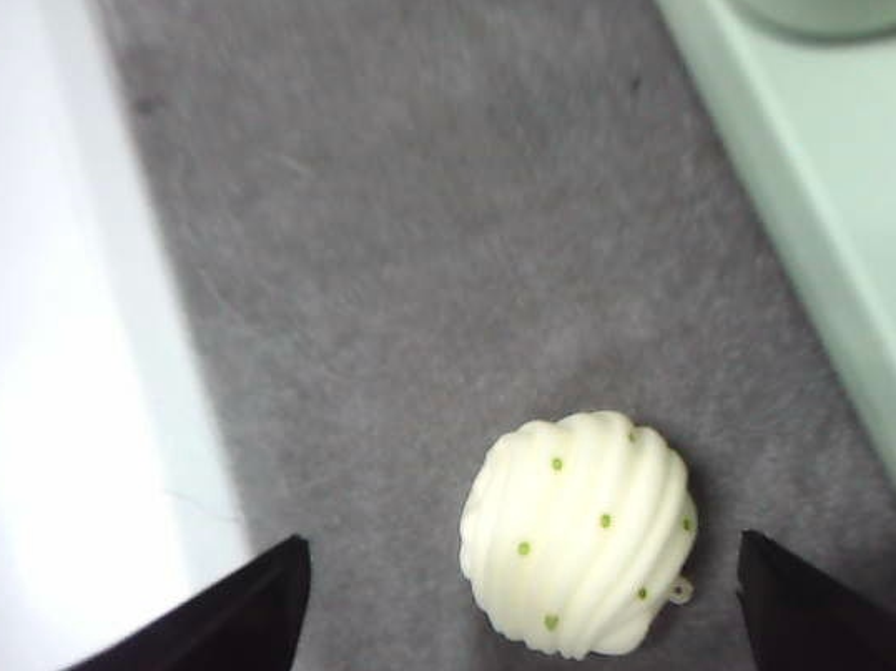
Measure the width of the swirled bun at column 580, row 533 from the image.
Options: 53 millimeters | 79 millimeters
53 millimeters
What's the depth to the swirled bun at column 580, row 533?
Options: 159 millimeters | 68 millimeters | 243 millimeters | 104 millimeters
159 millimeters
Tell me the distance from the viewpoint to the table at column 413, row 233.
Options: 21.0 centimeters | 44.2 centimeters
21.0 centimeters
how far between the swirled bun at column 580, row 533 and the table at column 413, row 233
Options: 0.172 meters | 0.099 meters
0.099 meters
